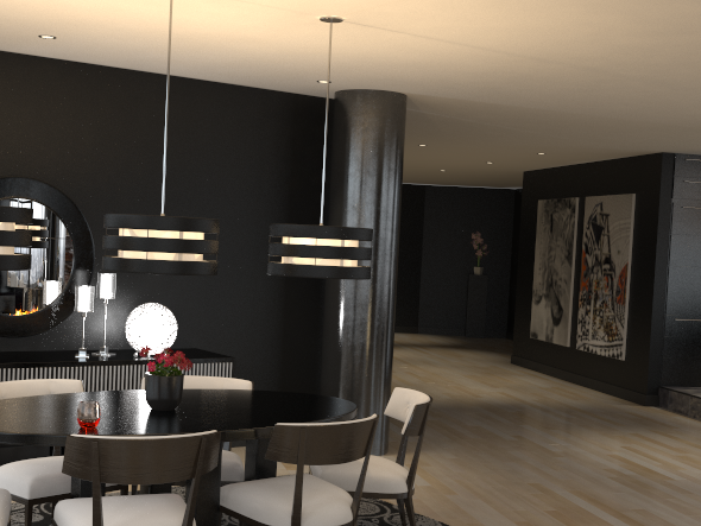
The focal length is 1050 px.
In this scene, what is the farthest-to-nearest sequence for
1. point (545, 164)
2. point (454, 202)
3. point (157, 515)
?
point (454, 202)
point (545, 164)
point (157, 515)

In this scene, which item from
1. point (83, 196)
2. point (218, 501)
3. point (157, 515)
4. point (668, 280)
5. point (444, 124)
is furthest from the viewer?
point (668, 280)

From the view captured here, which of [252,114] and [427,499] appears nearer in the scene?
[427,499]

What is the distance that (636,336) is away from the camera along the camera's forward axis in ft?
38.2

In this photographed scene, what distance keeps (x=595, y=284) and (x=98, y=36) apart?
792 centimetres

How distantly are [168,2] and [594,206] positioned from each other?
843 centimetres

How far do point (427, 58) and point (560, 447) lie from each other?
3800 mm

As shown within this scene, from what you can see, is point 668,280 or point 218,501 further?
point 668,280

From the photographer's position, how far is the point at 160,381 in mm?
4838

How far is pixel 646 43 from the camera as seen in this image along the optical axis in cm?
566

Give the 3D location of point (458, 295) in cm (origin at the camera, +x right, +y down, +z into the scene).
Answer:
(197, 59, 1928)

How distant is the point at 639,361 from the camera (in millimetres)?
11533

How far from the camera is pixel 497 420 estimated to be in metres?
9.86

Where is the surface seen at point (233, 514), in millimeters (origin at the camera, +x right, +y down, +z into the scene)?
(-540, 1163, 4792)

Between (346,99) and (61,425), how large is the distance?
414 centimetres

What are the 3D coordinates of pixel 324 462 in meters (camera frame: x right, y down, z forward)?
(-0.11, 0.88, 4.61)

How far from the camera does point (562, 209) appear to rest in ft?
44.5

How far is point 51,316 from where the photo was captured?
7.04 meters

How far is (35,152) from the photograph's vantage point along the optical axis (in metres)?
6.96

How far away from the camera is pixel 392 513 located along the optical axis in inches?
243

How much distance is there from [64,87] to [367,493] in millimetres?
3555

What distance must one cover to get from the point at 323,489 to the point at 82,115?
350 centimetres

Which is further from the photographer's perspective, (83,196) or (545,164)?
(545,164)
